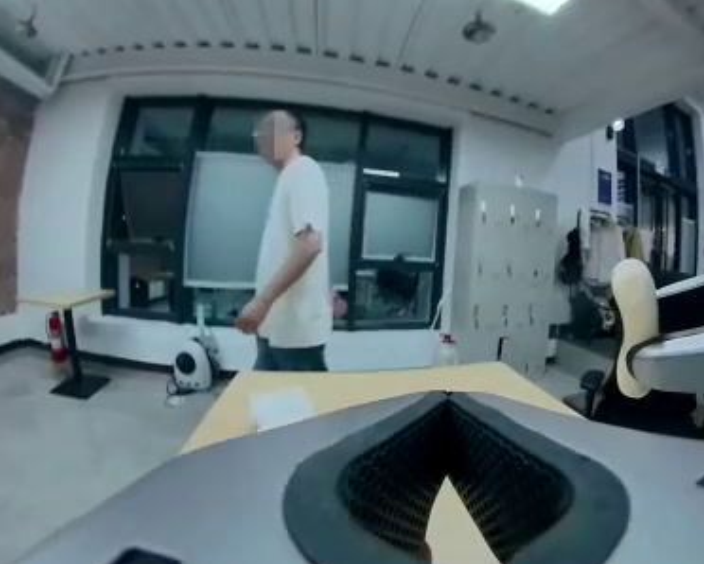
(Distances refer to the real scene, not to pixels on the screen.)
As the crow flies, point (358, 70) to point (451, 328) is 2.691 meters.
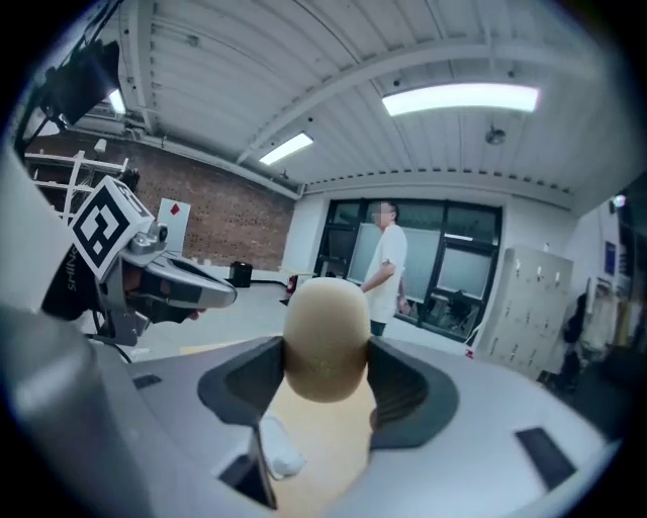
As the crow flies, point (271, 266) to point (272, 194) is 1.999 meters.
